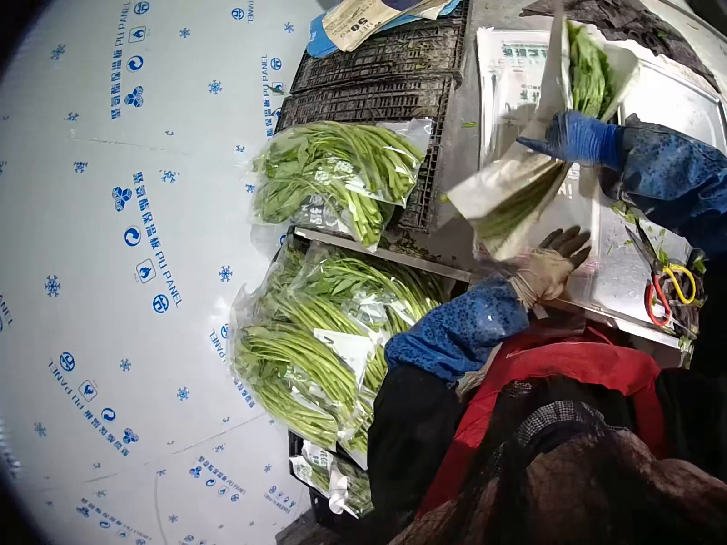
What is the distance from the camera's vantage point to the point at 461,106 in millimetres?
563

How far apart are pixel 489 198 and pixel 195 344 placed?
2.934 feet

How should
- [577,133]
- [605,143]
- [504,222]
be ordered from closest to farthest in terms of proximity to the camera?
1. [605,143]
2. [577,133]
3. [504,222]

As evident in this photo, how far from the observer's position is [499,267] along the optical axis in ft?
1.785

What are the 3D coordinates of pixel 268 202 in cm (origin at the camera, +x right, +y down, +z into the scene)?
(-26.7, -19.4, 73.6)

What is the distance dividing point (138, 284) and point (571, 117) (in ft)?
3.221

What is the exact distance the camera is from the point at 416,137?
0.564 metres

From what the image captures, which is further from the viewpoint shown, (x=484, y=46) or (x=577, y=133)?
(x=484, y=46)

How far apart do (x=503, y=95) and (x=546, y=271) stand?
44.7cm

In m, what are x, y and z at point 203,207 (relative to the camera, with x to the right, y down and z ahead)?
(-0.484, -0.192, 0.726)

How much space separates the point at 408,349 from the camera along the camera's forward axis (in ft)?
1.366

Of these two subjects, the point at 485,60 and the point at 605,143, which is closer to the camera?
the point at 605,143

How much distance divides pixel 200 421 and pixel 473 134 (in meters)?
1.215

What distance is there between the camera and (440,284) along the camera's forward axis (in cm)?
70.8

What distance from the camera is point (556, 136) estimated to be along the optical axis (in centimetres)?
28.0

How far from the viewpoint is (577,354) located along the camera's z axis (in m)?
0.228

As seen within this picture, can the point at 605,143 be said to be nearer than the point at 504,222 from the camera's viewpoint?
Yes

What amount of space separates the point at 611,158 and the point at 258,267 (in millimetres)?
988

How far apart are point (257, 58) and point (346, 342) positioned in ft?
3.144

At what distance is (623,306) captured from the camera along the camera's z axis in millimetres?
381

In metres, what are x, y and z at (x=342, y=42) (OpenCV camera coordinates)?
(-0.082, -0.722, 0.655)

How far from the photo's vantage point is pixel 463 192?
0.443 m

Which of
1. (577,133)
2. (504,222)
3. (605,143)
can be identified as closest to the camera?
(605,143)
